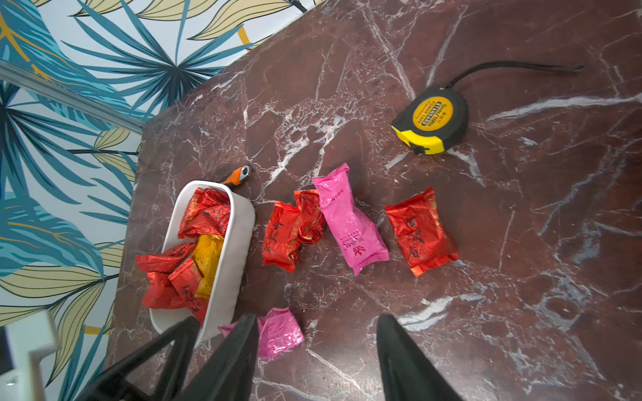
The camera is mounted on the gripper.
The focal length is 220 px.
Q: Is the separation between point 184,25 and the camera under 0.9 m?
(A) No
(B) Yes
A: B
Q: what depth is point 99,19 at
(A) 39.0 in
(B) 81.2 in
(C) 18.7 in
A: C
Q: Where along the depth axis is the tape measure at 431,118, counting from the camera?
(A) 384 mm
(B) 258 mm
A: B
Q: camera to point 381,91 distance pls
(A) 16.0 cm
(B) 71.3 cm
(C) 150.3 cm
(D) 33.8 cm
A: D
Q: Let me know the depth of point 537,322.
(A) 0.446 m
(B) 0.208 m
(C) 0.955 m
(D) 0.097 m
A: B
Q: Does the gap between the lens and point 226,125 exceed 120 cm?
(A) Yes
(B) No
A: B
